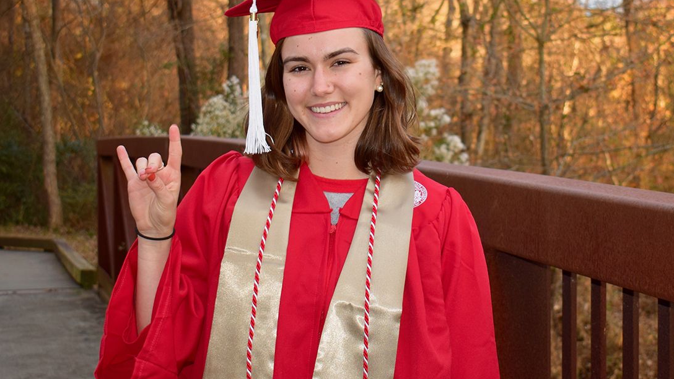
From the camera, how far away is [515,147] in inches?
378

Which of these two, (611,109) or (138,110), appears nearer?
(611,109)

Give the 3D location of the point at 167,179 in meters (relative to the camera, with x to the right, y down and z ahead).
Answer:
(-0.35, -0.02, 1.81)

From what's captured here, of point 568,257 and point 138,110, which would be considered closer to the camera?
point 568,257

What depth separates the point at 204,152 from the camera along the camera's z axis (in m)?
3.95

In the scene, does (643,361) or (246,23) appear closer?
(643,361)

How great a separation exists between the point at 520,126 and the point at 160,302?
8.57 meters

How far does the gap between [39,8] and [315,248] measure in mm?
20158

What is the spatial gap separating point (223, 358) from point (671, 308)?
0.85m

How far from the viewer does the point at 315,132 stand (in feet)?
6.12

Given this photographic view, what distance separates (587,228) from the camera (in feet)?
5.24

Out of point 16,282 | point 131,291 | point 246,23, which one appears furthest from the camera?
point 246,23

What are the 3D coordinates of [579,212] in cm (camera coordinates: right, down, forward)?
(44, 4, 162)

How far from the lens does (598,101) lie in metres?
8.69

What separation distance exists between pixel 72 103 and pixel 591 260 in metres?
19.0

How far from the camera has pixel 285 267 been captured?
1.80 metres

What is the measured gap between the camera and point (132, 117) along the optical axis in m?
20.1

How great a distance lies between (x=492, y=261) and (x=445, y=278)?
25 centimetres

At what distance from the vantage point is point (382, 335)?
1722mm

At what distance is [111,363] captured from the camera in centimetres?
186

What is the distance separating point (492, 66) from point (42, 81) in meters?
9.46

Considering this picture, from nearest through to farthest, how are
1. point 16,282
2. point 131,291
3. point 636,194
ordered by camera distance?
point 636,194 → point 131,291 → point 16,282

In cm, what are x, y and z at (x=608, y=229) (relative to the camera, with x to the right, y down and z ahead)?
(47, 7, 154)
